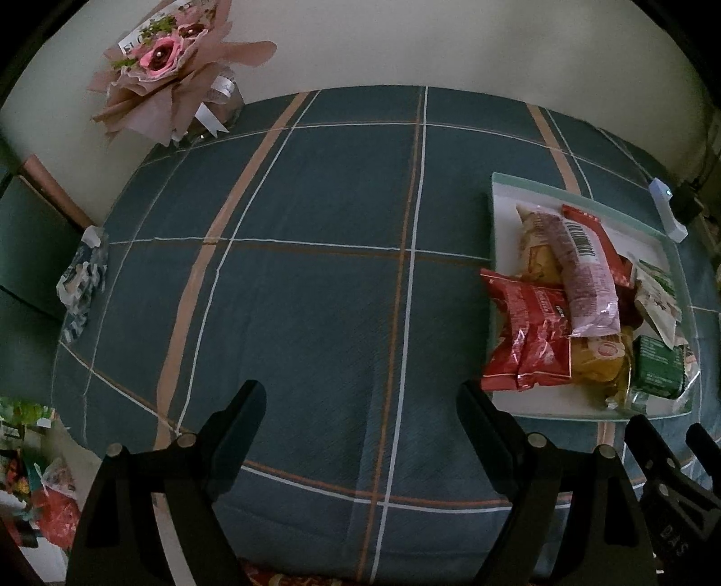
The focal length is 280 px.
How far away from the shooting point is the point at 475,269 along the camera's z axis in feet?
0.76

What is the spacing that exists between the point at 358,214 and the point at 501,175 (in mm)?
156

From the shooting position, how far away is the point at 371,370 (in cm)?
21.2

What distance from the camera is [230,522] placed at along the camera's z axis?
17.3cm

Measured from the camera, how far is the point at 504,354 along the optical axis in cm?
15.3

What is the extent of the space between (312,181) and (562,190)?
285 millimetres

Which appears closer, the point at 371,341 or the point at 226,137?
the point at 371,341

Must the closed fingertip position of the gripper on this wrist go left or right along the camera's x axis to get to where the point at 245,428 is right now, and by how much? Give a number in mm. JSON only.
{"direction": "left", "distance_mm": 40}

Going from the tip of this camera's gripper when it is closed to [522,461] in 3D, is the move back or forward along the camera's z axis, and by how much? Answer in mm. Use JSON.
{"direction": "back", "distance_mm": 69}

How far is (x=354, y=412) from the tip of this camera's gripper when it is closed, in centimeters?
8.3

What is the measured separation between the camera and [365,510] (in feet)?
0.56

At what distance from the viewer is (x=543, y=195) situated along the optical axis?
23.2 centimetres

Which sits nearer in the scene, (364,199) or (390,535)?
(390,535)

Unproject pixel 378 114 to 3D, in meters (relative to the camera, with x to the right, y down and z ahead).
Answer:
(0.029, -0.291, 0.339)

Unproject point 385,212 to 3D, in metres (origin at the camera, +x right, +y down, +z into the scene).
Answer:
(0.026, -0.097, 0.266)

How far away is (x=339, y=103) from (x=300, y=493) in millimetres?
526

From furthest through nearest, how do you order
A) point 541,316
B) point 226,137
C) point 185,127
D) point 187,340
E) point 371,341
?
point 226,137
point 185,127
point 187,340
point 371,341
point 541,316

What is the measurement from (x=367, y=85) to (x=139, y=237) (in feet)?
1.57

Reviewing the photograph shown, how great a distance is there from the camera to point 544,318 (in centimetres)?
14.6

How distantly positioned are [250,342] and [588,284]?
0.890 feet

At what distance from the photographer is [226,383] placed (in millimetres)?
224

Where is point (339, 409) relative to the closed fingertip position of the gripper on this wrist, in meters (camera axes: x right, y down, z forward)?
(-0.014, 0.042, 0.073)

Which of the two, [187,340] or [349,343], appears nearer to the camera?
[349,343]

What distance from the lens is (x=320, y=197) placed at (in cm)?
28.7

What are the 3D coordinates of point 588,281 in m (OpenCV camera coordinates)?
(0.151, -0.018, 0.136)

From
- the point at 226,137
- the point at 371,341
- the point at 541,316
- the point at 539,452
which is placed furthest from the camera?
the point at 226,137

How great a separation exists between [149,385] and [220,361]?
0.350 ft
